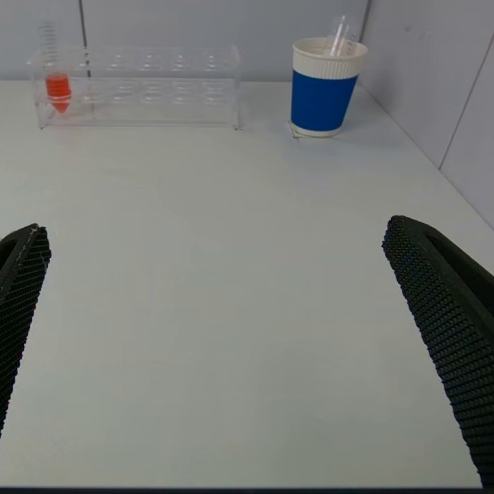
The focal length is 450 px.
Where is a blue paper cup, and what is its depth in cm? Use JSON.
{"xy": [324, 73], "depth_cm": 45.6}
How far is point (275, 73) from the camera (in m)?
0.67
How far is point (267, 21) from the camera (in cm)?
62.5
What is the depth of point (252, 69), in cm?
66.6
